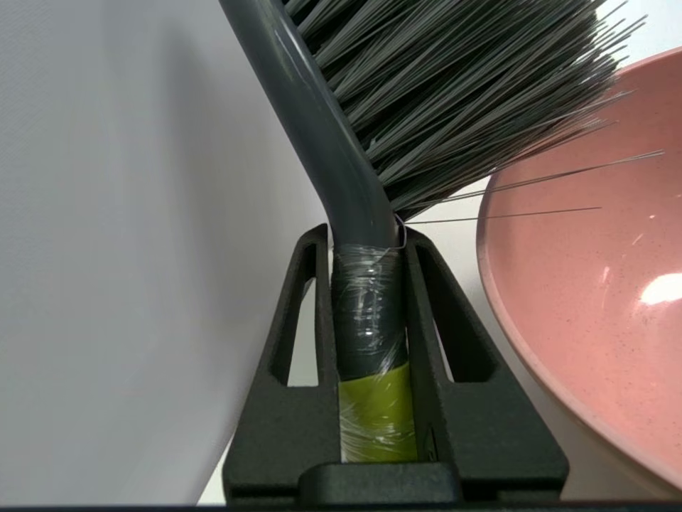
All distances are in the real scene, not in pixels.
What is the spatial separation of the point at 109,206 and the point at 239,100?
0.077 metres

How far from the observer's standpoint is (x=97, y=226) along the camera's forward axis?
0.148m

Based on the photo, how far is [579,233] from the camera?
6.78 inches

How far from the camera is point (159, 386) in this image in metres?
0.173

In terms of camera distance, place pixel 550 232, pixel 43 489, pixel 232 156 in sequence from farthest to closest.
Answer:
1. pixel 232 156
2. pixel 550 232
3. pixel 43 489

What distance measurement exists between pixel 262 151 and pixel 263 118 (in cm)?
1.5

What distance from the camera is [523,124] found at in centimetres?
11.1

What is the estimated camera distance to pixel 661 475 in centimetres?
8.0

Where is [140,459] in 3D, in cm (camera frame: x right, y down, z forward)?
(-7.5, 7.6, 16.7)

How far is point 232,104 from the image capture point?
19.4 centimetres

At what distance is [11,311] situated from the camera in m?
0.127

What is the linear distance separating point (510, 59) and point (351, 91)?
37 mm

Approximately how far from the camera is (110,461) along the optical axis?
157 mm

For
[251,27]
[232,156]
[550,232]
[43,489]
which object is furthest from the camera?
[232,156]

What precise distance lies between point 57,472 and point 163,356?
0.049 metres

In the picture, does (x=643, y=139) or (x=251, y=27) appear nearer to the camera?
(x=251, y=27)

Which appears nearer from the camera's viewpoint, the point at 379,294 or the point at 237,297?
the point at 379,294

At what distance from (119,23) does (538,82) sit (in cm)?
13.1

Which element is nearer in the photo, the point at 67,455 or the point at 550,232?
the point at 67,455

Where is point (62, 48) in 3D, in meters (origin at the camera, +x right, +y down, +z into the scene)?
(-0.083, -0.062, 0.134)

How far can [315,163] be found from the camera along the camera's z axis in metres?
0.109

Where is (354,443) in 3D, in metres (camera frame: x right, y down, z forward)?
(0.003, 0.042, 0.101)

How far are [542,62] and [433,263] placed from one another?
5.2cm
